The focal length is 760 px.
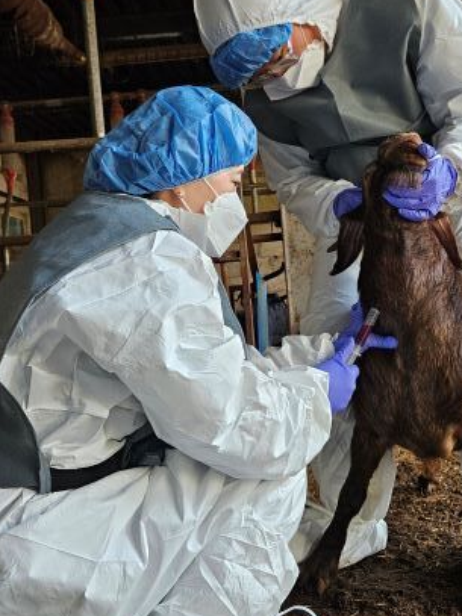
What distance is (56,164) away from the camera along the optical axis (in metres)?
15.1

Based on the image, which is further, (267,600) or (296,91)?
(296,91)

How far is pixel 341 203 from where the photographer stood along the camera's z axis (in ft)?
8.23

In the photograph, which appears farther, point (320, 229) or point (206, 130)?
point (320, 229)

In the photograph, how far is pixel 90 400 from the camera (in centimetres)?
166

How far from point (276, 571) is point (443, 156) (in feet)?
4.42

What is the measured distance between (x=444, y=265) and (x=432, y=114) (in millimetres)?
633

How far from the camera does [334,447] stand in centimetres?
269

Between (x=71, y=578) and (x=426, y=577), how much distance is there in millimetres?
1333

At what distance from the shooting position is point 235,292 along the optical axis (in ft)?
25.4

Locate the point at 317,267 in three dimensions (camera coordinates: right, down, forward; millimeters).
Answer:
(331, -157, 2872)

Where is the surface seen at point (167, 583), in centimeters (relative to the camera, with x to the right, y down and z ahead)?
(-14, 60, 165)

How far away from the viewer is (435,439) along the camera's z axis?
2.26 m

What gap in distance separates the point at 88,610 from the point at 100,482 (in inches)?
10.3

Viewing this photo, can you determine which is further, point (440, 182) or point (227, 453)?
point (440, 182)

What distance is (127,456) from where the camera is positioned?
5.93 ft

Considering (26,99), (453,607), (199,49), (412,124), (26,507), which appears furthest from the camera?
(26,99)

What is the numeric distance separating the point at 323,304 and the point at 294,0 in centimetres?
105

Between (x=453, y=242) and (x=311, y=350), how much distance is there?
58 centimetres

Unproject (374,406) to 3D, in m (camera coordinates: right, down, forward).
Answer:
(0.45, 0.31, 2.33)

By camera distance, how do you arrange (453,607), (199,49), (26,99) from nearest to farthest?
(453,607) → (199,49) → (26,99)

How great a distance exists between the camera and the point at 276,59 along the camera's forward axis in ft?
8.42

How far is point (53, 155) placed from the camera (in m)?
15.2
